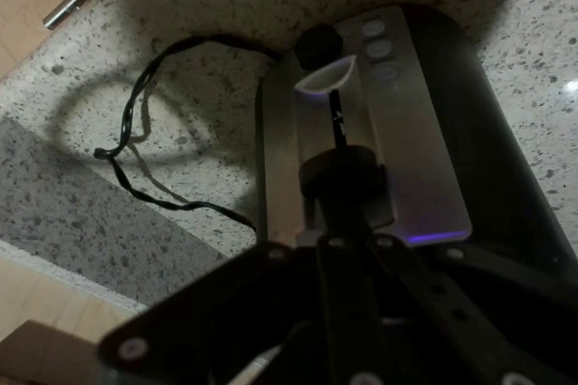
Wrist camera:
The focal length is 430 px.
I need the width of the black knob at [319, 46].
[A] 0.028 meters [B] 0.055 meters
A
